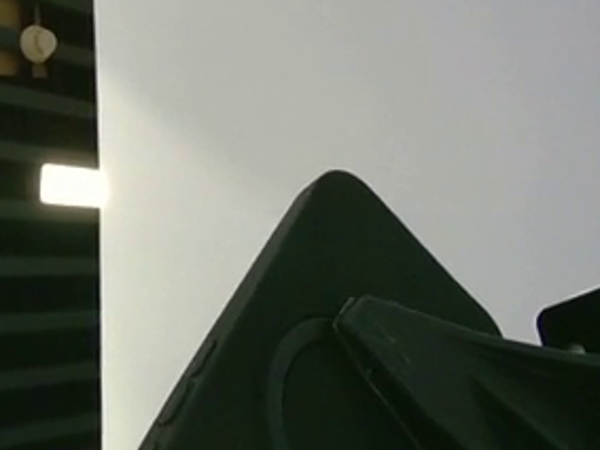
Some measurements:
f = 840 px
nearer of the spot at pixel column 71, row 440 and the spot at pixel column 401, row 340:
the spot at pixel column 401, row 340
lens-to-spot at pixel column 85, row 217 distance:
2380 millimetres
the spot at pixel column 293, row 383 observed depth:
189 millimetres
